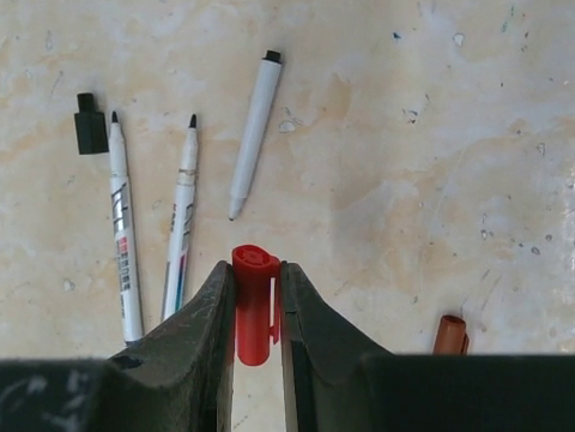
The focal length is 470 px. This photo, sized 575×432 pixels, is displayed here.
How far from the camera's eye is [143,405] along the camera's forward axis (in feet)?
0.142

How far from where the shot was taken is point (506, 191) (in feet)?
0.655

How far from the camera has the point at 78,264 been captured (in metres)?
0.281

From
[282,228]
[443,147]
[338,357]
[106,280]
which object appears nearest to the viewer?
[338,357]

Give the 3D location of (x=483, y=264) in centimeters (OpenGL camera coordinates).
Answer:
(8.5, -2.1, -20.7)

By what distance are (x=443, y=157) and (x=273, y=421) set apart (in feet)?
0.530

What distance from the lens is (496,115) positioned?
197 mm

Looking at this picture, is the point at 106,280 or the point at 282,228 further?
the point at 106,280

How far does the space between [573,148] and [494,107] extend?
0.113 feet

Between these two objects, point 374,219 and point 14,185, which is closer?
point 374,219

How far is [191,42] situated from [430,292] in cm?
17.0

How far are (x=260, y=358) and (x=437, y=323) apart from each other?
0.099m

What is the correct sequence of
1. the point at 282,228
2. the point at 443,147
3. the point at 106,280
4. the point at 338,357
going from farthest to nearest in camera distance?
the point at 106,280 → the point at 282,228 → the point at 443,147 → the point at 338,357

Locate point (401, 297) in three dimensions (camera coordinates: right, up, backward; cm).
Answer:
(5.3, -3.7, -22.0)

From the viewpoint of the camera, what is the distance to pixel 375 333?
0.744 feet

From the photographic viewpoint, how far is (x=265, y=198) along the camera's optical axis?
0.236 metres

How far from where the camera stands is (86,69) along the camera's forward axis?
0.260 meters

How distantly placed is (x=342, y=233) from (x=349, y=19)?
0.321 ft

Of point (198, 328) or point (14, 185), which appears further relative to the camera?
point (14, 185)

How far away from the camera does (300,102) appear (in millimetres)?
223

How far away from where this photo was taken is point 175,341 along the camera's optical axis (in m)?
0.085

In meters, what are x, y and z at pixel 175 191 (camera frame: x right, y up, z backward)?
(-0.061, 0.013, -0.252)

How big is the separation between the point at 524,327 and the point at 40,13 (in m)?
0.303
